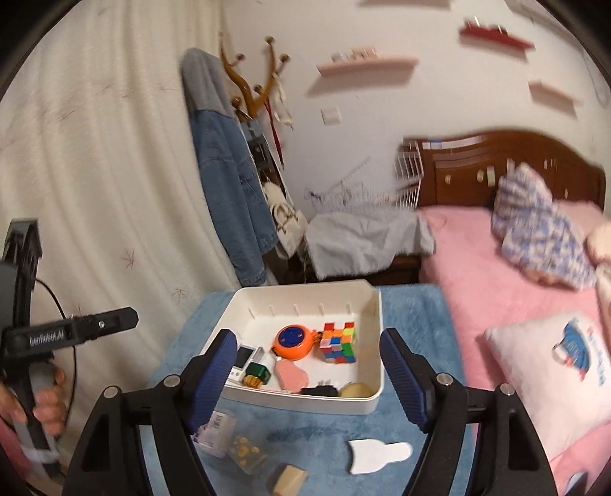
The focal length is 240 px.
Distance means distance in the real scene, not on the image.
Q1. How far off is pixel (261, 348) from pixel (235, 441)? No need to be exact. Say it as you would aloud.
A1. Twenty centimetres

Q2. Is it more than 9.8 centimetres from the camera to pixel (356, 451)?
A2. Yes

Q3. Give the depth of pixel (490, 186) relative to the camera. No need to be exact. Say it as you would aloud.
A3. Ninety centimetres

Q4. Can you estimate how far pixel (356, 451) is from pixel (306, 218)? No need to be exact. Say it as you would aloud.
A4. One hundred two centimetres

